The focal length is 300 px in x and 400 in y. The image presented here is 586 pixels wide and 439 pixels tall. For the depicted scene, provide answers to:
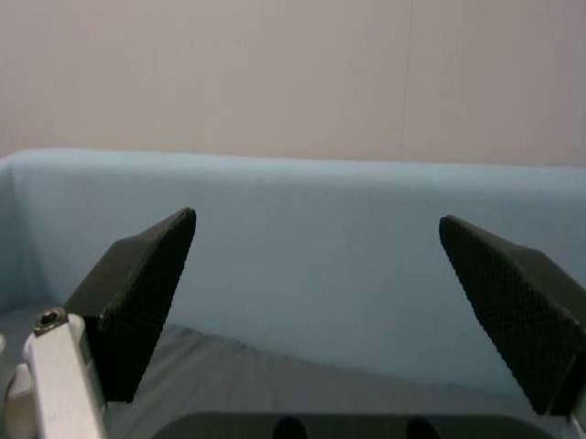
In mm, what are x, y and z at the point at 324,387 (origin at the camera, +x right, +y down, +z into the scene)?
(77, 275, 653)

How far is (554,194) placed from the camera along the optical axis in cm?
30.1

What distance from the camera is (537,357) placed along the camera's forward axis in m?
0.078

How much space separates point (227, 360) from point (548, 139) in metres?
0.844

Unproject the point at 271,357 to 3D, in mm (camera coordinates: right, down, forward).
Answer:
(-45, 251, 727)

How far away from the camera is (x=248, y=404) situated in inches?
23.56

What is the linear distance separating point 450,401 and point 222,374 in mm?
487

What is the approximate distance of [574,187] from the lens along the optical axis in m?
0.296

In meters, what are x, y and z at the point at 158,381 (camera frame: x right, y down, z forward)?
(-0.278, 0.256, 0.626)

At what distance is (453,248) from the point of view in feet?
0.379

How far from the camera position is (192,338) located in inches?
30.55

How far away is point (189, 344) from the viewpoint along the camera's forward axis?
2.474 feet

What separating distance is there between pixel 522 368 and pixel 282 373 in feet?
2.108

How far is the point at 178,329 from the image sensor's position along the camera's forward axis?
0.803 meters

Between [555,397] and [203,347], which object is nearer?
[555,397]

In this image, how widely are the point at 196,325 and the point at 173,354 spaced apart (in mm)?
92

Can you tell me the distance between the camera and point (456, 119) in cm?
71.8

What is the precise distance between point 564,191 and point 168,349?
764 millimetres

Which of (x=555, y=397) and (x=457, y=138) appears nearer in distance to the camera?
(x=555, y=397)

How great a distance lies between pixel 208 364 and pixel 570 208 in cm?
66.9
